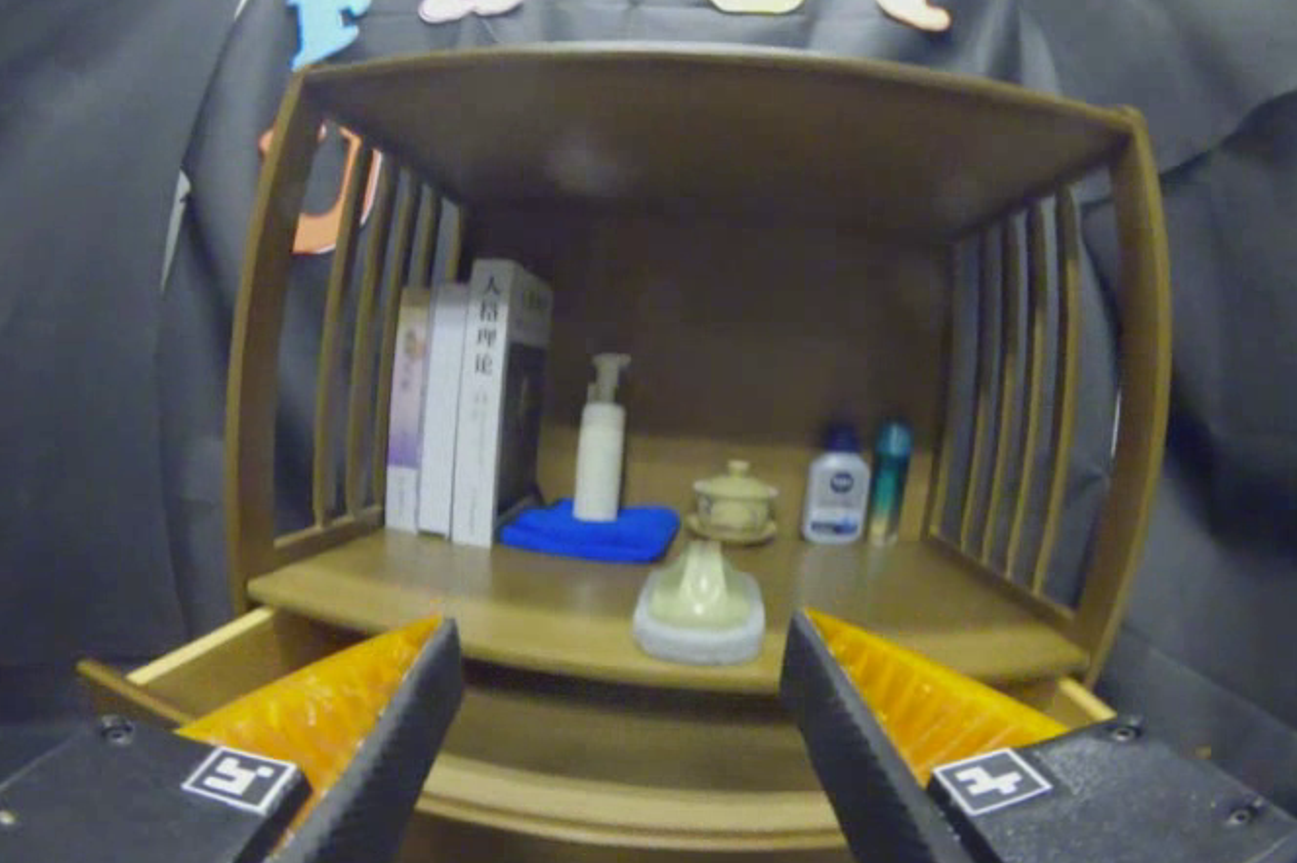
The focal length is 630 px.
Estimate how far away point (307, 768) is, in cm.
7.1
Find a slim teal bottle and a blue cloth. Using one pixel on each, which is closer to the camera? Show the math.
Slim teal bottle: at (891, 463), depth ≈ 60.2 cm
Blue cloth: at (629, 541), depth ≈ 50.6 cm
Comparison: 50.6 < 60.2
Closer: blue cloth
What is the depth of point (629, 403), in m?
0.659
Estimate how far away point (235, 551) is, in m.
0.319
